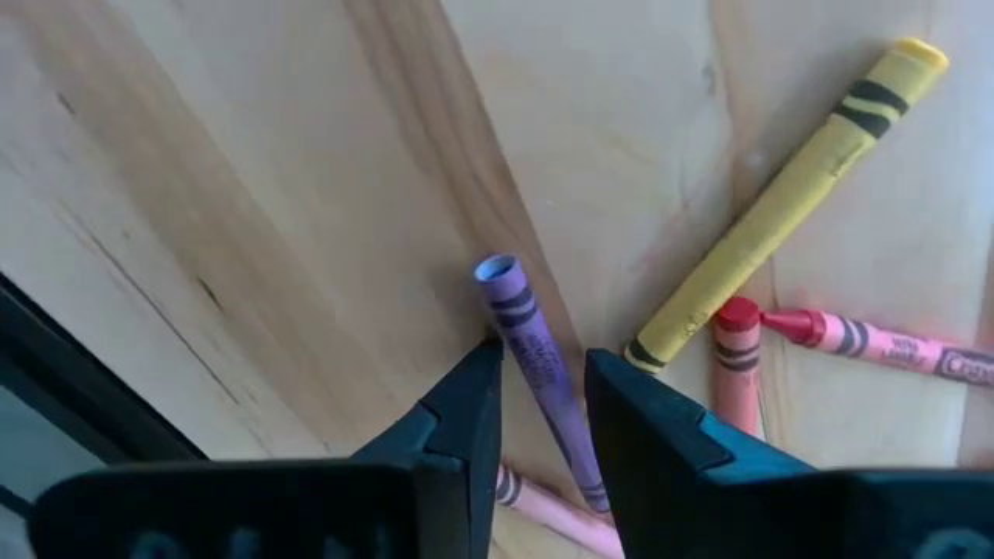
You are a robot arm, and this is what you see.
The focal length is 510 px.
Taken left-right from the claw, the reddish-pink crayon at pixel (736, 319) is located 0.037m to the right.
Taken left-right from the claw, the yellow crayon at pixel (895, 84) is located 0.053m to the right.
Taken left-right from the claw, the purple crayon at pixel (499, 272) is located 0.011m to the left.
